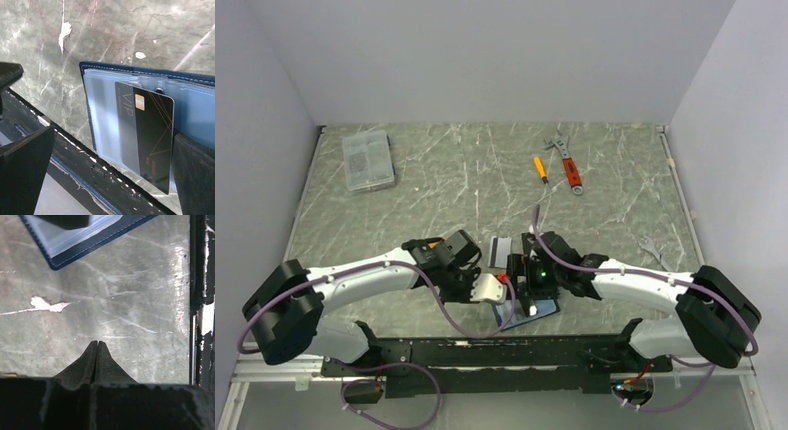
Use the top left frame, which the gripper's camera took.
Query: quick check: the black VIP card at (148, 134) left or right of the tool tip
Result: From what I can see, right.
